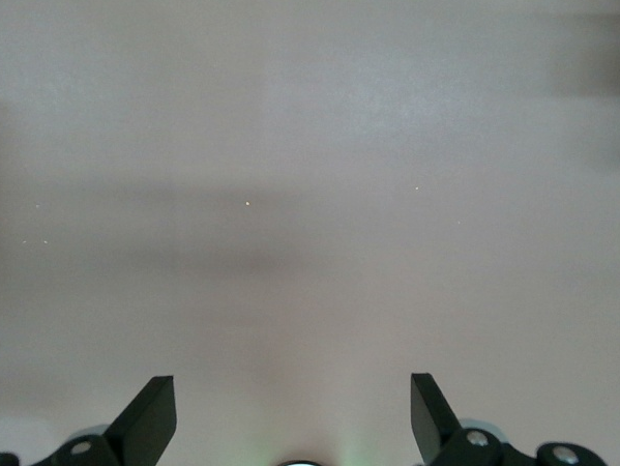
### Estimate the distance that separates the spot at pixel 401,362 and the spot at pixel 353,296. (in inches) Answer in JSON.
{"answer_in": 5.5}

### Give the depth of the spot at pixel 353,296 relative to the camera. (in inches) Answer in JSON.
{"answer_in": 24.3}

### At what distance from the camera does the spot at pixel 35,103 appear in inches? Answer in JSON.
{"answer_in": 22.3}

### depth from camera for the spot at pixel 515,412
(in inches) Answer in JSON.
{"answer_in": 25.7}

### hey which is further back, the spot at pixel 331,1 or the spot at pixel 401,362
Answer in JSON.
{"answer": "spot at pixel 401,362"}

### For this image, determine the depth of the spot at pixel 378,205. (in inches) Answer in JSON.
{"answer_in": 22.9}

### Distance of the spot at pixel 67,50 from the lens in inches? Answer in JSON.
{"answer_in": 21.6}

